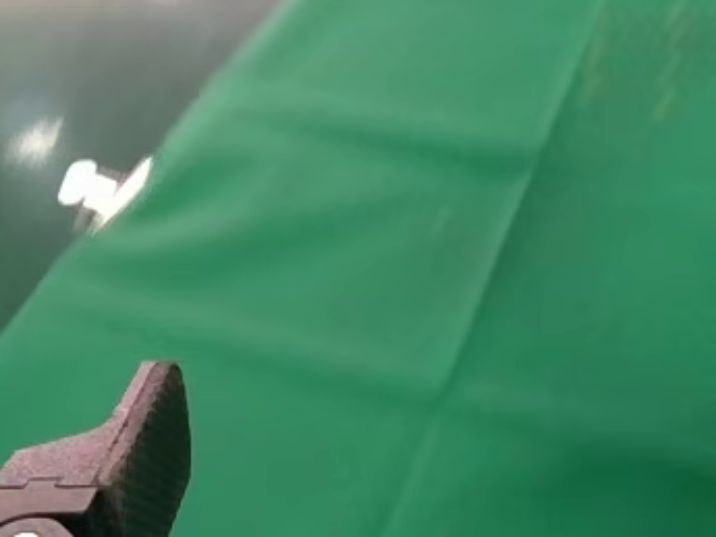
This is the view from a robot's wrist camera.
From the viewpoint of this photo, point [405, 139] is 82.8 cm away.
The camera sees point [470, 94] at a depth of 87.5 cm.
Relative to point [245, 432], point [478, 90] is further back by 27.8 cm.
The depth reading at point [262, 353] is 65.3 cm.
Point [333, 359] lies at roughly 64.9 cm from the camera.
